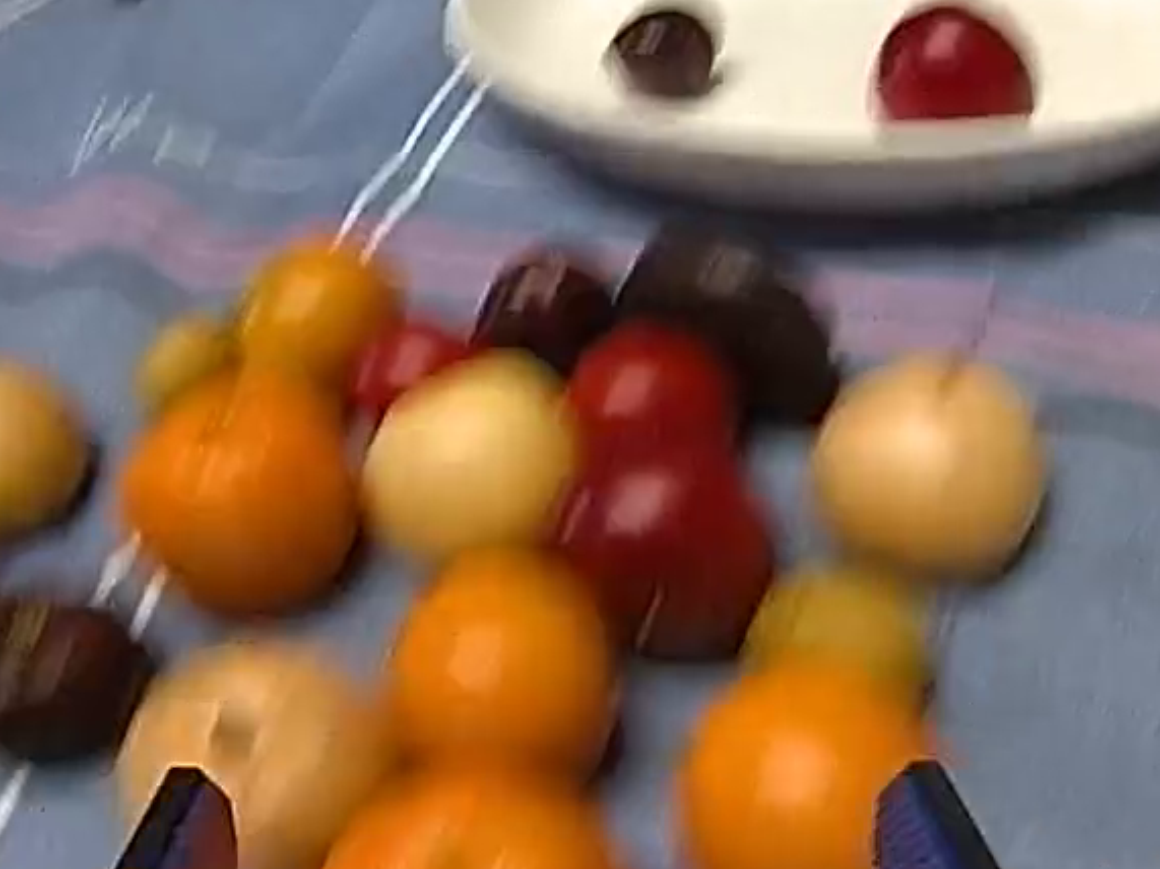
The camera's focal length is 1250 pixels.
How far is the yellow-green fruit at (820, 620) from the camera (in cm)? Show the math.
Physical size ≈ 2.6 cm
Edge pixels: (762, 606), (927, 648)
Size in the image = sqrt((927 - 762)^2 + (648 - 606)^2) = 170 px
Distance = focal length * physical size / size in the image = 1250 * 2.6 / 170 = 19.1 cm
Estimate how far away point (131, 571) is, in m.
0.253
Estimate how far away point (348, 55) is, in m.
0.419
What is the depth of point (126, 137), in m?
0.392
